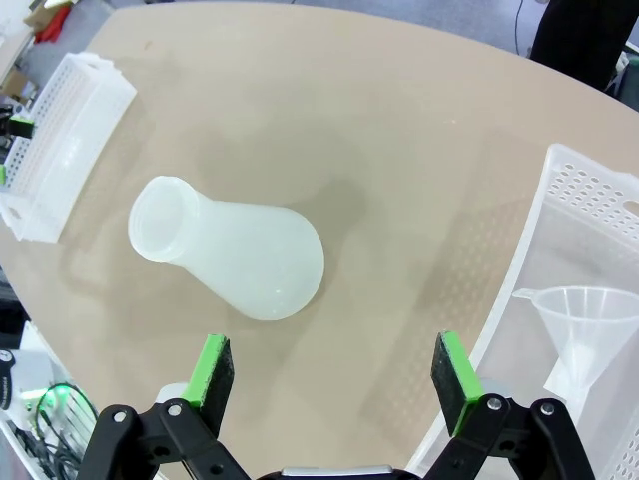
The estimated distance from the point at <571, 22> to the frosted white conical flask at <234, 255> is 88.2cm.
The z-distance from the camera to the frosted white conical flask at <234, 255> is 22.2cm.
The photo places the point at <560, 34> at a depth of 62.6cm.
Depth-wise, of the point at <571, 22> and the point at <632, 257>, the nearer is the point at <632, 257>.
The estimated depth of the point at <159, 204> from the camera is 18.8cm.
